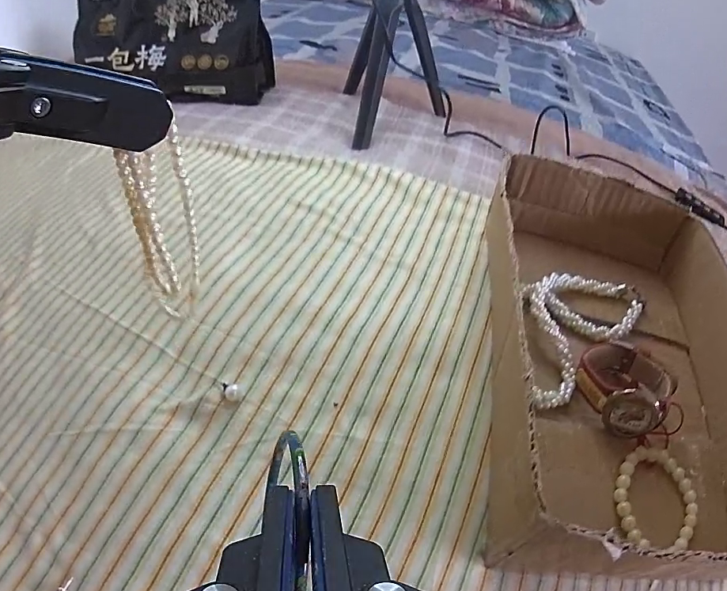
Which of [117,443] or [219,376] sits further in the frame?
[219,376]

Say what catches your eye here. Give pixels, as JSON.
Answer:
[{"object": "pearl necklace", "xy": [149, 222]}, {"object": "cardboard box", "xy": [509, 354]}, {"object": "bangle", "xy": [291, 461]}]

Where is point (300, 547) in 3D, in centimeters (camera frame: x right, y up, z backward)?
(-1.3, -5.4, -9.5)

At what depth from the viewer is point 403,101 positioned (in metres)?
0.528

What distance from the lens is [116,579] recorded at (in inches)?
6.30

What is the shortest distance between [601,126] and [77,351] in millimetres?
715

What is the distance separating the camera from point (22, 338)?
0.797ft

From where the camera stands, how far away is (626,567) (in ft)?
0.512

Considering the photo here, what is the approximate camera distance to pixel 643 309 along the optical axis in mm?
302

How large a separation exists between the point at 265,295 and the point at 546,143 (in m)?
0.384

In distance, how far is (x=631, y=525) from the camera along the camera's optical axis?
0.628ft

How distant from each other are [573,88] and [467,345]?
73.0cm

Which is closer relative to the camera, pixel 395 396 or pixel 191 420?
pixel 191 420

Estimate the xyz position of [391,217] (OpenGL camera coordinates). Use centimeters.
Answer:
(2.1, 5.6, -35.1)

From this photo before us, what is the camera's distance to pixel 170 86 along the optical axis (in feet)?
1.577

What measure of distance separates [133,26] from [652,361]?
57.9cm

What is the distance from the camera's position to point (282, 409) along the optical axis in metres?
0.231

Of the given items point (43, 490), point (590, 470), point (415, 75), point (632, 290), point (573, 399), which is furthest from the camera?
point (415, 75)
